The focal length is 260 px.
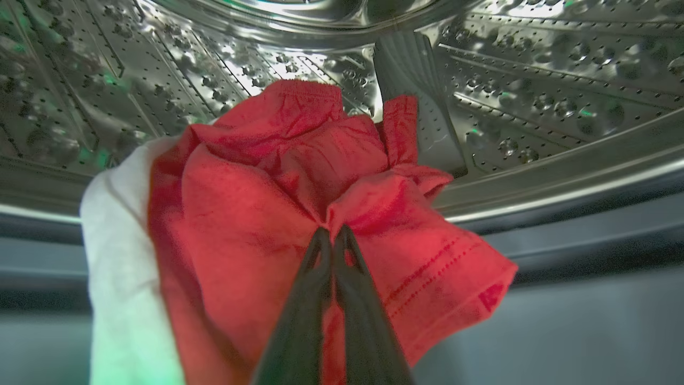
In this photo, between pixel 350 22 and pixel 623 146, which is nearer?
pixel 623 146

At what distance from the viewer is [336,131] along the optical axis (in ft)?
0.806

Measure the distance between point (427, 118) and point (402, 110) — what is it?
0.072ft

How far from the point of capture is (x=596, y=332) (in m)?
0.084

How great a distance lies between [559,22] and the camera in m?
0.211

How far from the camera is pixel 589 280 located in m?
0.091

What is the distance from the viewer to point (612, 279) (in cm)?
8.8

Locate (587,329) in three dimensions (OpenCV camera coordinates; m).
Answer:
(0.085, 0.049, 0.086)

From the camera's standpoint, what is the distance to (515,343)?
0.093 meters

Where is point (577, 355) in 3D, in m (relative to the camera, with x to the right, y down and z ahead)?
(0.081, 0.058, 0.085)

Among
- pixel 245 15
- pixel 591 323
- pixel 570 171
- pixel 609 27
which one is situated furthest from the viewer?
pixel 245 15

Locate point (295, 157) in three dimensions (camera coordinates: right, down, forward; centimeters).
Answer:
(-3.9, -2.4, 21.8)

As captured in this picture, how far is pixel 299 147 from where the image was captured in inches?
8.96

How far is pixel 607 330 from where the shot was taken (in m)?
0.083

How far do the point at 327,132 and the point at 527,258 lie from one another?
0.601ft

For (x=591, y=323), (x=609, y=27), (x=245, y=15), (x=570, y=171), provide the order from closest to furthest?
(x=591, y=323)
(x=570, y=171)
(x=609, y=27)
(x=245, y=15)

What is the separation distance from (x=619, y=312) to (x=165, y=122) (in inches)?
11.67

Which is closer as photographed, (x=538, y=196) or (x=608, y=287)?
(x=608, y=287)

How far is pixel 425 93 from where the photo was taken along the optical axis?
0.230m

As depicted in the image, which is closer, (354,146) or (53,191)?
(53,191)

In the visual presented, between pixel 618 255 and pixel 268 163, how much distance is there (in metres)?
0.206

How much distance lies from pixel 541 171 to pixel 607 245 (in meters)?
0.042

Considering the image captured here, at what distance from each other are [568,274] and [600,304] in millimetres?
13
